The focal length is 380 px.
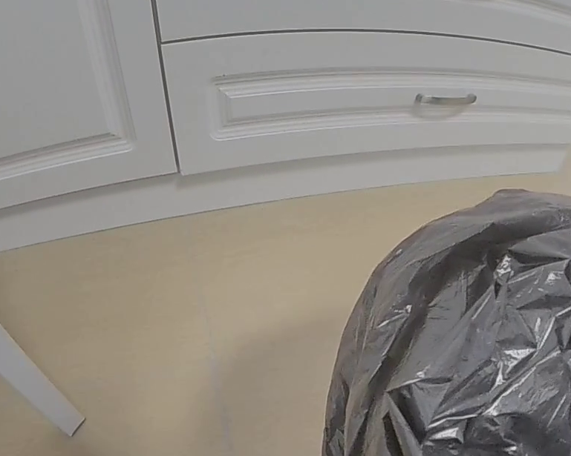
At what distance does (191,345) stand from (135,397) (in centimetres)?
8.8

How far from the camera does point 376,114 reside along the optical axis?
562mm

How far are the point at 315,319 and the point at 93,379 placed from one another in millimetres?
273

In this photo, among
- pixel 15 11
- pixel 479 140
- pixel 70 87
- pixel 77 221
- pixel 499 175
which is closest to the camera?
pixel 15 11

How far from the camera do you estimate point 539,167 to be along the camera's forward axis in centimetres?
75.4

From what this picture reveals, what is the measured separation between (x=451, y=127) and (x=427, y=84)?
9.9 cm

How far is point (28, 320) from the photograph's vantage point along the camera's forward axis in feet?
1.40

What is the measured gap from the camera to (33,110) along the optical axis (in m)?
0.40

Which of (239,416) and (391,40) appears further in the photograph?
(391,40)

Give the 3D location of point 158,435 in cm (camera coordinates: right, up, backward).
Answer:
(-12.7, -20.7, -33.6)

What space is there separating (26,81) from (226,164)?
0.913 ft

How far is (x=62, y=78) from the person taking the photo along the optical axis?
39.2cm

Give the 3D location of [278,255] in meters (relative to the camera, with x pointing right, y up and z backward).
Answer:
(-0.010, -0.038, -0.538)

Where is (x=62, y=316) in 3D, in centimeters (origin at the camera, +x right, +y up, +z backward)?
(-28.8, -10.8, -43.6)

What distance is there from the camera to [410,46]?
49.9 centimetres

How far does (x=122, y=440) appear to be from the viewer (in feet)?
1.07

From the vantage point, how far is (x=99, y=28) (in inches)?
14.75

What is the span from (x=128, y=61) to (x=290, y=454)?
0.46m

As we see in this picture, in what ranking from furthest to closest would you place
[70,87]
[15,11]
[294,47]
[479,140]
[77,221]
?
[479,140]
[77,221]
[294,47]
[70,87]
[15,11]

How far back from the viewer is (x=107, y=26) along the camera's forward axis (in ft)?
1.23

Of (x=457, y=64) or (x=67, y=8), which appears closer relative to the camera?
(x=67, y=8)

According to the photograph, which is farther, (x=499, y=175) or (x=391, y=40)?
(x=499, y=175)

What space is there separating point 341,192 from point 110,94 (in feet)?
1.28
